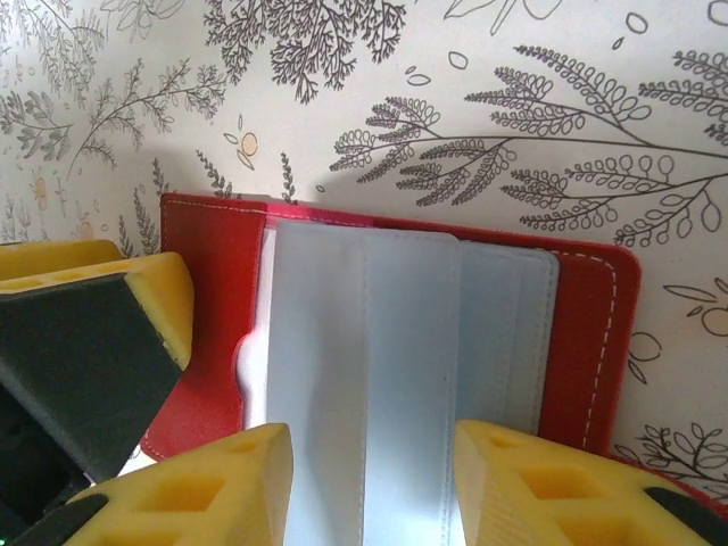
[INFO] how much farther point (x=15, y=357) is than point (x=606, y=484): 3.8 cm
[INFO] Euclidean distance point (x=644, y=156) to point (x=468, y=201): 3.5 cm
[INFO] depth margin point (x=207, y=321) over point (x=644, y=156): 7.8 cm
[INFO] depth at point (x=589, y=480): 6.8 cm
